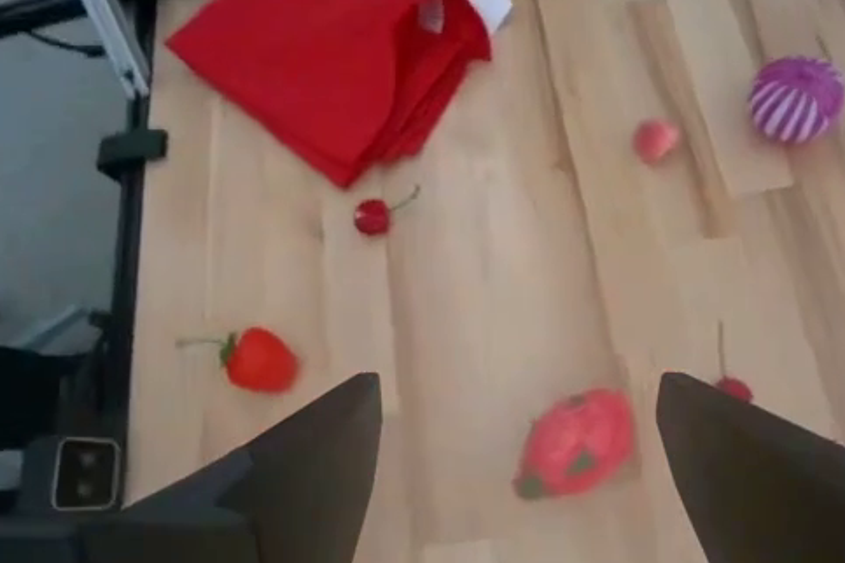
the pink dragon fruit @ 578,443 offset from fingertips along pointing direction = 15 centimeters
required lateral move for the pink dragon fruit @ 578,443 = right
